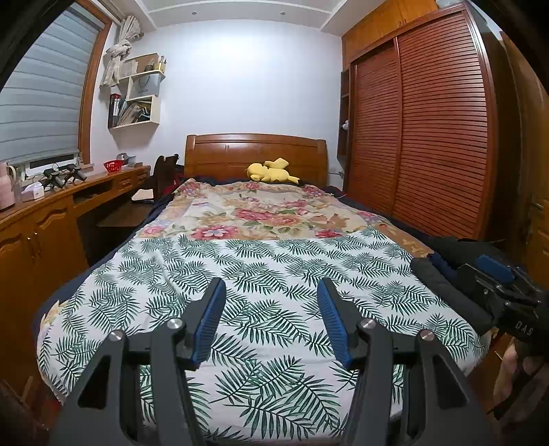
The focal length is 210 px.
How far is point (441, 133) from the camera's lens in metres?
0.754

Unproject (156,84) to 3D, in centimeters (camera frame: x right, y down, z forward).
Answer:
(-115.1, -143.3, 150.2)

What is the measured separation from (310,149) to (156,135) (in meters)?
1.655

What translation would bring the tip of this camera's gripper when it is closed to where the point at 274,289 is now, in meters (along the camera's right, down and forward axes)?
(0.006, 0.136, 0.442)

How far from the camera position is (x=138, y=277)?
21.63 inches

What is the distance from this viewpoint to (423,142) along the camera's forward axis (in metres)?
0.900

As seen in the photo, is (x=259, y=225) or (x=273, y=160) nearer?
(x=259, y=225)

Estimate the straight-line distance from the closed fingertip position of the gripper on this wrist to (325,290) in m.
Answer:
0.035

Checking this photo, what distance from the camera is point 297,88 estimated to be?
1.898 meters

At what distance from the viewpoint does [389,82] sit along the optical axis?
1080 mm

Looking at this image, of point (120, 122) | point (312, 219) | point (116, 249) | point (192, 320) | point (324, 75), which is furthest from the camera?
point (324, 75)

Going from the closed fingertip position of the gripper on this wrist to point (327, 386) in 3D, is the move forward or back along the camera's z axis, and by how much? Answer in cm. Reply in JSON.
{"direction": "forward", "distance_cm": 14.5}

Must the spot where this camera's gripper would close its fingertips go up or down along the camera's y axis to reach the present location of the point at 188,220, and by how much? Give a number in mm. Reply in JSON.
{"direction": "up", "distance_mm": 76}

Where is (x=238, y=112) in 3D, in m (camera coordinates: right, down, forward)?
(-0.349, -1.190, 1.915)

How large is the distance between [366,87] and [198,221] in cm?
172.6

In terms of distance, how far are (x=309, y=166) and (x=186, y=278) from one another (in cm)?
183.8

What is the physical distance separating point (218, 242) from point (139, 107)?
181.3 cm

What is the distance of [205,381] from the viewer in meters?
0.270

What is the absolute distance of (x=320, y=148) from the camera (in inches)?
83.43

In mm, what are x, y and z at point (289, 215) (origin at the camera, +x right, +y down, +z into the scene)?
(100, -73, 1235)

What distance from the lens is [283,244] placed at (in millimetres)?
854

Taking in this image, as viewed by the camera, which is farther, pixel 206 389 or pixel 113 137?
pixel 113 137

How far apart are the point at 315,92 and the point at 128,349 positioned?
2.484m

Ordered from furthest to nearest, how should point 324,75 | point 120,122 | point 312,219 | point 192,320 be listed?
1. point 324,75
2. point 120,122
3. point 312,219
4. point 192,320

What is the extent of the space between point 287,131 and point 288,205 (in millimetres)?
1048

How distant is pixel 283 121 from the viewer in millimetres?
2016

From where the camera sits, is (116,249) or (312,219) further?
(312,219)
